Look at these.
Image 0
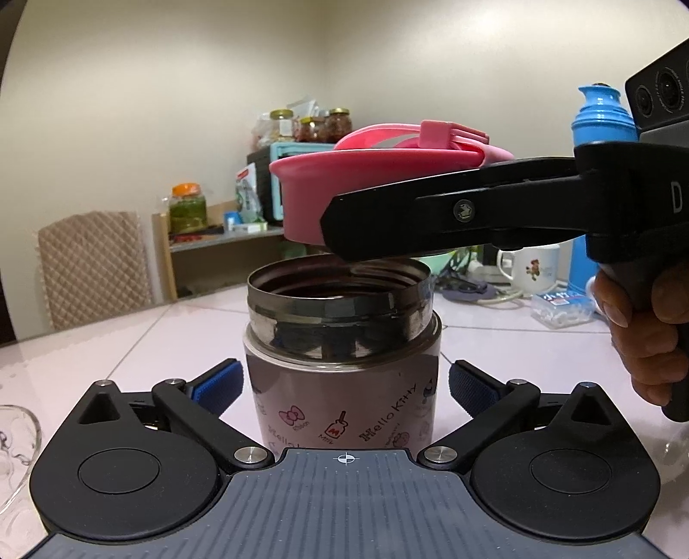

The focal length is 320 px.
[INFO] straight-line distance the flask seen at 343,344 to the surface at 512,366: 24.6 cm
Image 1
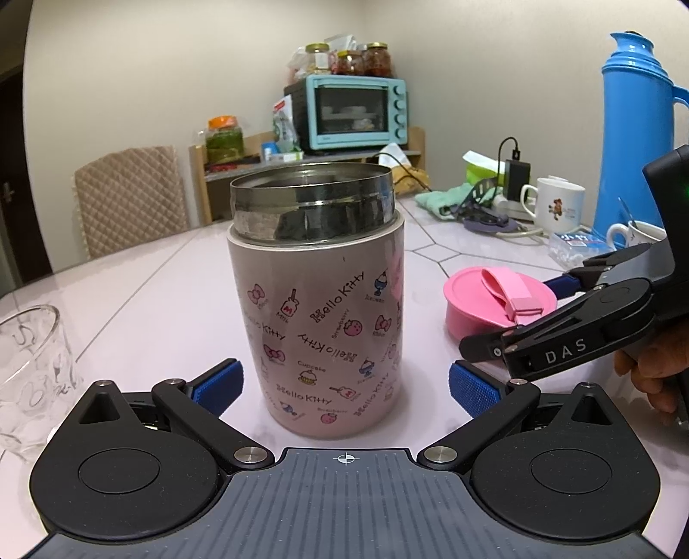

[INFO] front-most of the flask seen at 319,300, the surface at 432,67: the flask seen at 319,300
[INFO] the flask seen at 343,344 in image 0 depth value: 9.5 cm
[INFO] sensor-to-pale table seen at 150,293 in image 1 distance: 32.1 cm
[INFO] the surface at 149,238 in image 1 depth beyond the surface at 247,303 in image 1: 86.2 cm
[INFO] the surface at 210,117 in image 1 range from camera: 106.1 cm
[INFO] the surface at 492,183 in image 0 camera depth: 6.1 cm
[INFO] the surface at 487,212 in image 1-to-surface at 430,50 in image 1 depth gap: 52.5 cm
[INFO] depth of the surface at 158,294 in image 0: 105.4 cm
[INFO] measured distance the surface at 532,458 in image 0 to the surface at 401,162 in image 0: 7.8 cm
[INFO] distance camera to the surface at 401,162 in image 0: 7.9 cm
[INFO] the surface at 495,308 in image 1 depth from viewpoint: 19.9 cm
